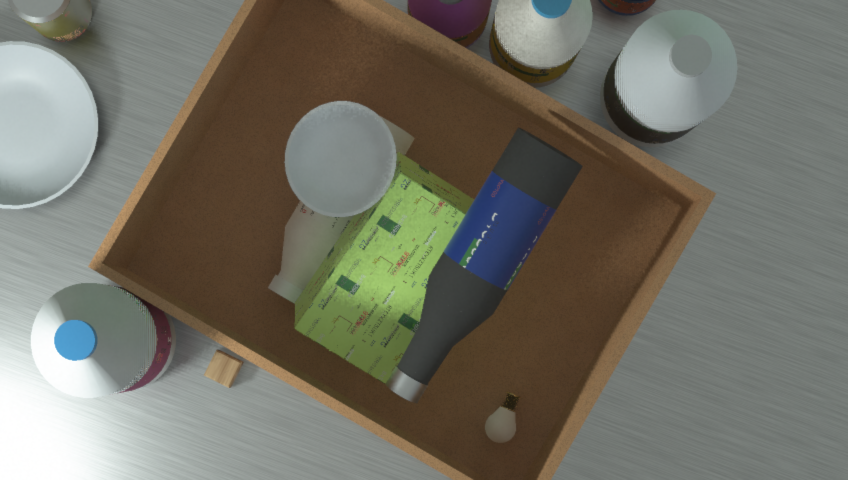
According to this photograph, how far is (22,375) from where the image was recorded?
210.1cm

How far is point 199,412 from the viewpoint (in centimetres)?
210.0

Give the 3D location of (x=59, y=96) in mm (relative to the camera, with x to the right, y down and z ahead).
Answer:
(-313, -123, 2103)

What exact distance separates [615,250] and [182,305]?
376mm

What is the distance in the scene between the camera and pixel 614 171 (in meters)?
2.106

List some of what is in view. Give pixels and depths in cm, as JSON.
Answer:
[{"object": "bowl", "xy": [340, 159], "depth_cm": 200.7}, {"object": "cube", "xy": [223, 368], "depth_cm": 207.7}]

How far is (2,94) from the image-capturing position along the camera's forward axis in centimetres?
210.6

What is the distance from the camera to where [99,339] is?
1.813 m

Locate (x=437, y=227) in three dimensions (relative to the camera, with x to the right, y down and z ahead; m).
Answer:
(0.011, -0.010, 1.979)

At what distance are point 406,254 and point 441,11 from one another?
7.79 inches

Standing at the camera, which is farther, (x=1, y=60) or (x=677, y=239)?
(x=1, y=60)

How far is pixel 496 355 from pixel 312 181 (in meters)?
0.231

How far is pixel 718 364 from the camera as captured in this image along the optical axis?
210.3 centimetres

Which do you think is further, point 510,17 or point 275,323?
point 275,323

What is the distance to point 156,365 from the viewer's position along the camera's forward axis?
1.993 m

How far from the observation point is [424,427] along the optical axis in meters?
2.097

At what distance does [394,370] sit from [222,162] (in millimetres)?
269
